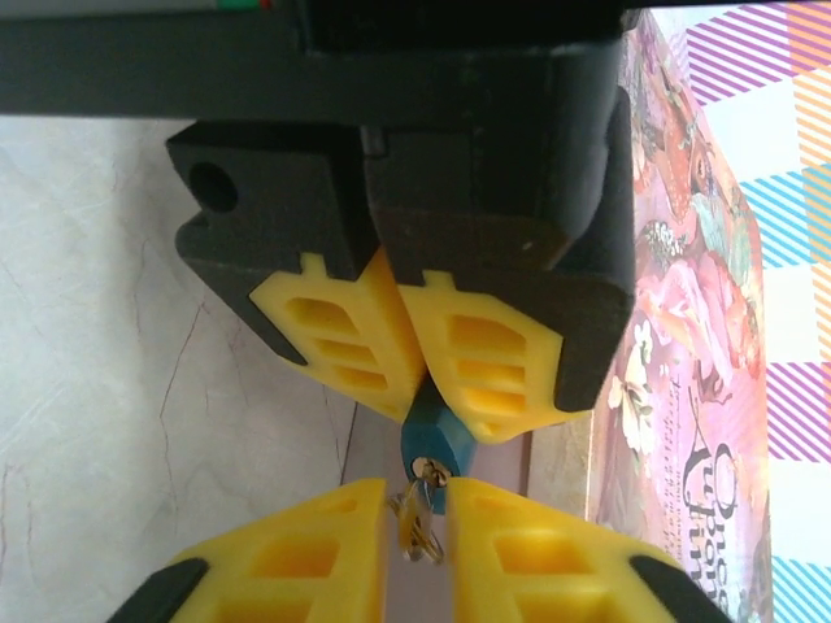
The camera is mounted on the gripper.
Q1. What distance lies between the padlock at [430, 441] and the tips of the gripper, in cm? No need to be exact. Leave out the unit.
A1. 1

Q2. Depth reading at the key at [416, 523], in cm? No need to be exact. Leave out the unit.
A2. 10

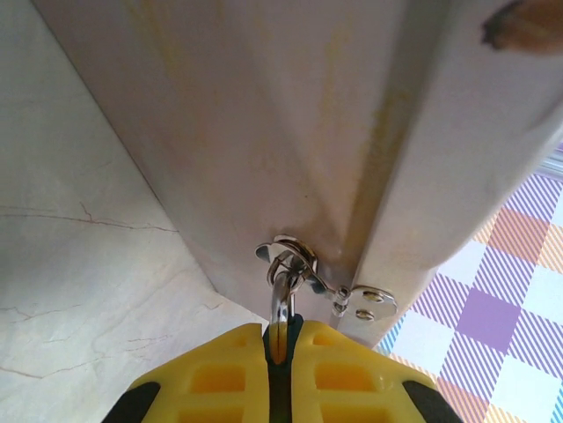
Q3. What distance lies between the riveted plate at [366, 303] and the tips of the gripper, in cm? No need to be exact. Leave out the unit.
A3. 3

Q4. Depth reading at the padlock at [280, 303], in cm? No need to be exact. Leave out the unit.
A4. 8

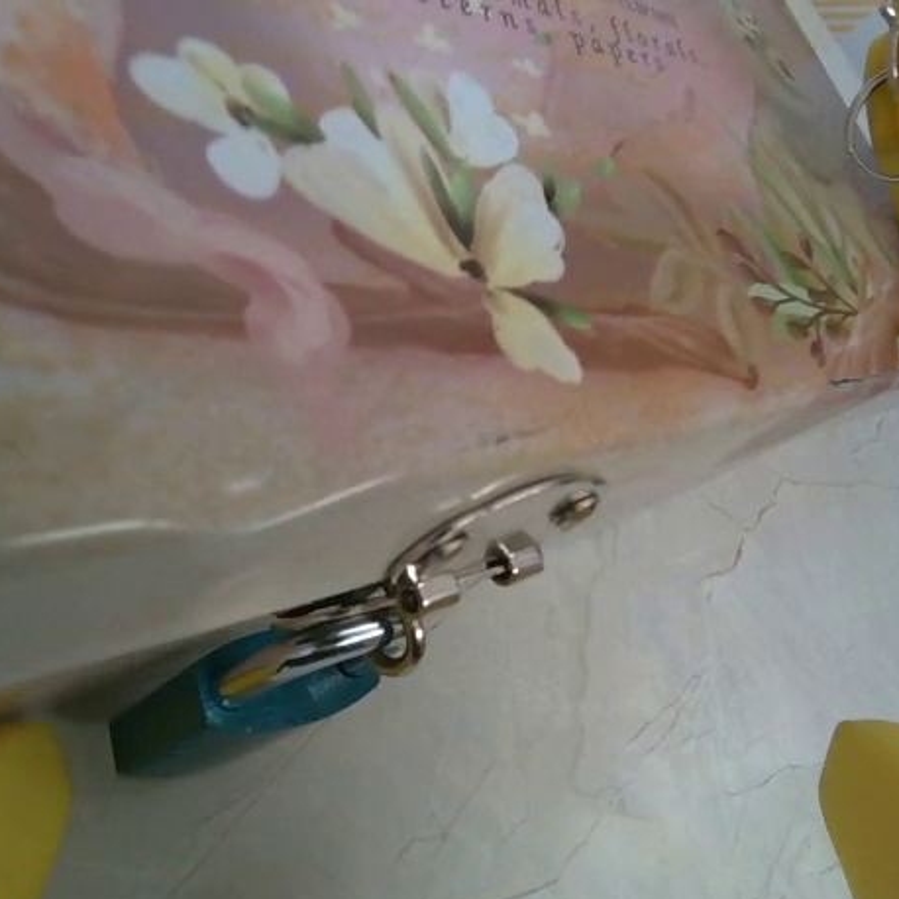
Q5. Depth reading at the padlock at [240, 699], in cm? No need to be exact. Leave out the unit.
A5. 9

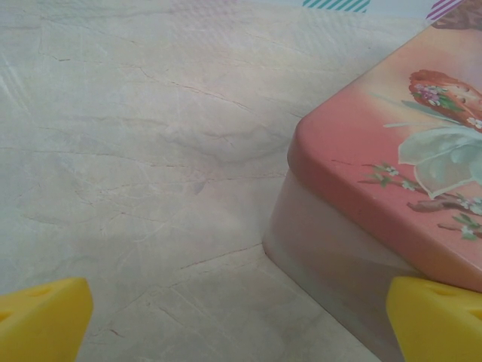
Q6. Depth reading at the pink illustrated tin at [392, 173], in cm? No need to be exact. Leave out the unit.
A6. 9

